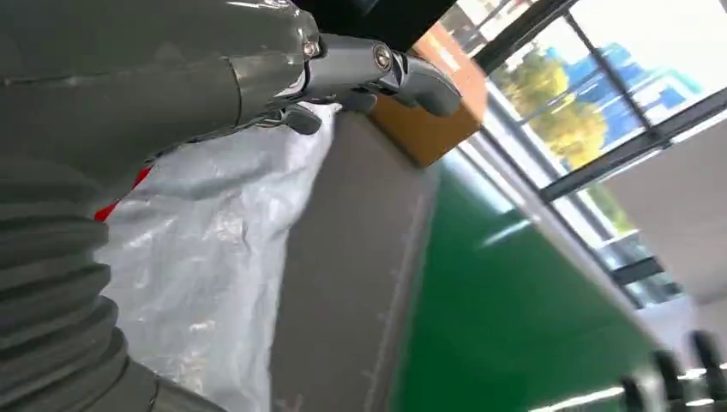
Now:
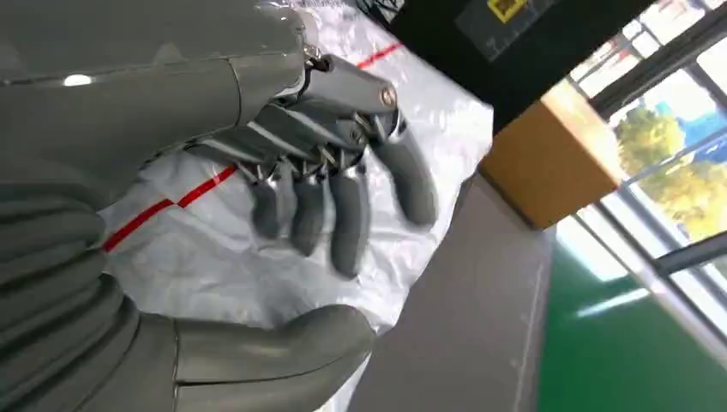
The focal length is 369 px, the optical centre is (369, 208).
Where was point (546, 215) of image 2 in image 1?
[430, 155]
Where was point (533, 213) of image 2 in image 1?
[418, 152]
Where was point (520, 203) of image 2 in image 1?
[407, 145]
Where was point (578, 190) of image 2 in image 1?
[453, 131]
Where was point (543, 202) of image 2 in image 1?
[427, 144]
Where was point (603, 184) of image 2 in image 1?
[471, 125]
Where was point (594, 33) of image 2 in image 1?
out of view
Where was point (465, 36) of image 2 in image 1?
out of view
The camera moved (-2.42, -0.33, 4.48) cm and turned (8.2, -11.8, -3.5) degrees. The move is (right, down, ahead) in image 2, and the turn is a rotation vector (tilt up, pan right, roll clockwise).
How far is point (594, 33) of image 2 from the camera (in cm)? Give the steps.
Match in image 1: out of view, so can't triangulate
Estimated depth: about 27.5 cm
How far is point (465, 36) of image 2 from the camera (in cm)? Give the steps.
Match in image 1: out of view, so can't triangulate
Estimated depth: about 31.5 cm
